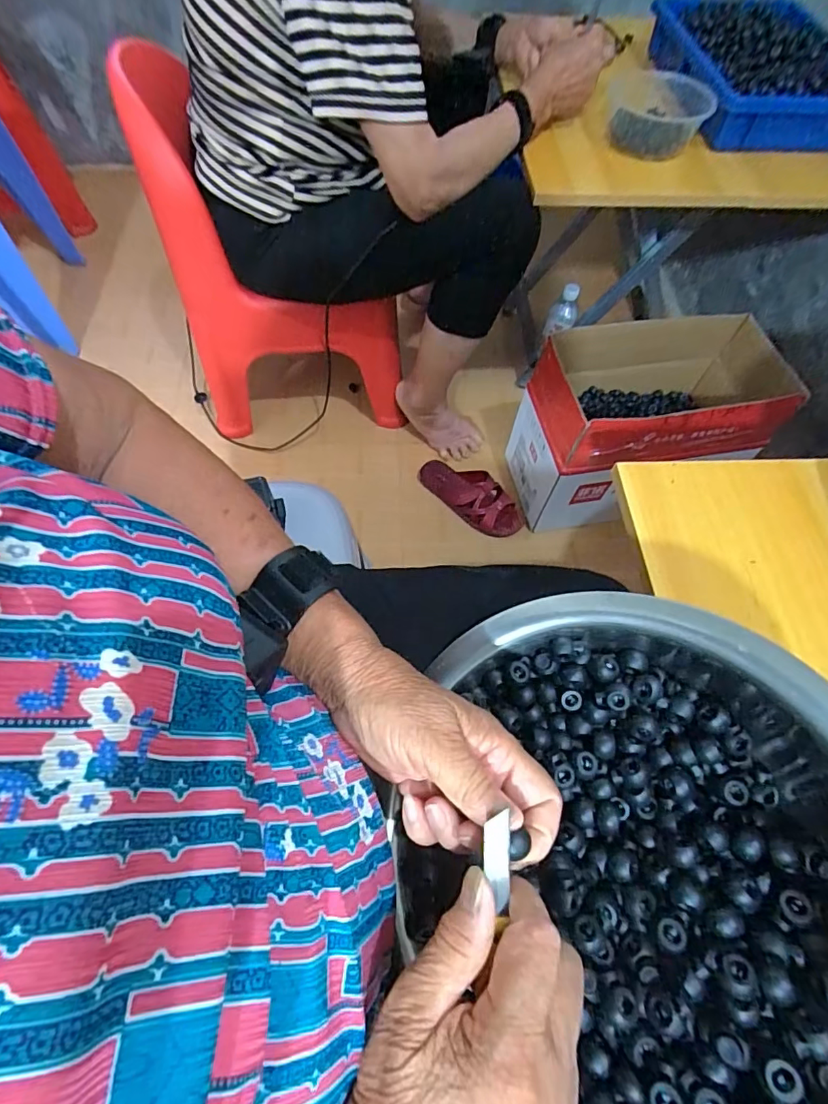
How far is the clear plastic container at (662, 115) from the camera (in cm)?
75.0
